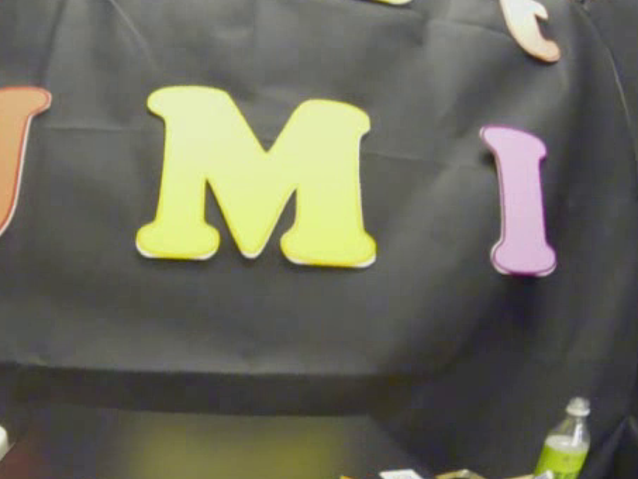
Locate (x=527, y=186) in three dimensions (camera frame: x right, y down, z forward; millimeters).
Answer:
(385, -126, 788)

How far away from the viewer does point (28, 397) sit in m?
0.478

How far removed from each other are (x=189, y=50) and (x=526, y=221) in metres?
0.651

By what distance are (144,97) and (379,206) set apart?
0.404 m

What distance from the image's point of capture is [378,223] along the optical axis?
702 millimetres

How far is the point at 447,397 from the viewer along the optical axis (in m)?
0.674

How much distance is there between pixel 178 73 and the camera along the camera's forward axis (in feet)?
2.221

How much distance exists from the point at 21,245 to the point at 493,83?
0.904 meters

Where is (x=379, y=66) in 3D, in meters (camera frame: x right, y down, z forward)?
(0.125, -0.367, 0.796)

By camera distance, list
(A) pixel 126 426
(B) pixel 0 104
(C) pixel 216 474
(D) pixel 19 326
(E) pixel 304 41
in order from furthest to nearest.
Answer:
(E) pixel 304 41
(B) pixel 0 104
(D) pixel 19 326
(A) pixel 126 426
(C) pixel 216 474

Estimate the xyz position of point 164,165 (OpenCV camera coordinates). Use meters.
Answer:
(-0.214, -0.128, 0.629)

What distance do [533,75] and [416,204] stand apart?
0.523 m

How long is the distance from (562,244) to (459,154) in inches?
10.96

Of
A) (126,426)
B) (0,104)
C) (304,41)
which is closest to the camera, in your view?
(126,426)

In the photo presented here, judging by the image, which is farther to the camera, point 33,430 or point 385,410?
point 385,410

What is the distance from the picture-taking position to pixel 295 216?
2.183 ft

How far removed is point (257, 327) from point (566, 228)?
63.9cm

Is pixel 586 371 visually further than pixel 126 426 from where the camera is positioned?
Yes

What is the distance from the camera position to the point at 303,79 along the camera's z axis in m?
0.746

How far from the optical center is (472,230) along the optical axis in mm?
734

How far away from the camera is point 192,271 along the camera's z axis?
0.595 m

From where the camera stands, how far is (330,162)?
711mm

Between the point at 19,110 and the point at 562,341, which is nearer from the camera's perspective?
the point at 19,110
